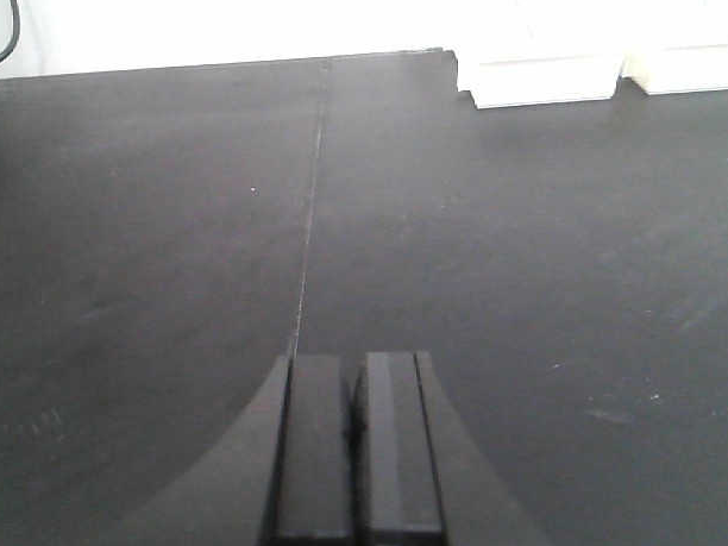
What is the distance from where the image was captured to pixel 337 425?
9.2 centimetres

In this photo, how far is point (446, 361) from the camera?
31.3cm

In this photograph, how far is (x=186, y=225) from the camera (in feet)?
1.433

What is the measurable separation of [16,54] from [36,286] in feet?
1.637

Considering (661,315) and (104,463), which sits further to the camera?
(661,315)

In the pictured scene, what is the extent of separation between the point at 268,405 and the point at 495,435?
0.202 m

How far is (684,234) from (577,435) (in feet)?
0.612

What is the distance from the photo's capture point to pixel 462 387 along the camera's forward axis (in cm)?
29.9

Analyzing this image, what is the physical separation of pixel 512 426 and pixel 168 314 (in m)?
0.208

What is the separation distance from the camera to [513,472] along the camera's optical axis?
0.854 feet

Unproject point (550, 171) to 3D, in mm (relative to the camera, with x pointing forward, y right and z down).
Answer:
(464, 147, -80)

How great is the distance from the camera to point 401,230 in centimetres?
41.4

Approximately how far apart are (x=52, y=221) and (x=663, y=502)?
17.28 inches

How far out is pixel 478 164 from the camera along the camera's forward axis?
0.481 m

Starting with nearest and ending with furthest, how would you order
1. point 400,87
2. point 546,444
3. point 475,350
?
1. point 546,444
2. point 475,350
3. point 400,87

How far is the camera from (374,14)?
715mm

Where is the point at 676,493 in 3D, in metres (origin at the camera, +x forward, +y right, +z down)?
(0.249, 0.127, 0.090)

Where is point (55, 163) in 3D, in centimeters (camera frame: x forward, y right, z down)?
(53.7, -28.6, -10.2)

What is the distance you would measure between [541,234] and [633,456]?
6.73 inches

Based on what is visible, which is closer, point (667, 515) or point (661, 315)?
point (667, 515)

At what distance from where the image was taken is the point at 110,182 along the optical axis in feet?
1.642

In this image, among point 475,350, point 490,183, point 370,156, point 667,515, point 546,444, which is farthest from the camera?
point 370,156

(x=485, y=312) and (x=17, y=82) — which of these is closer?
(x=485, y=312)
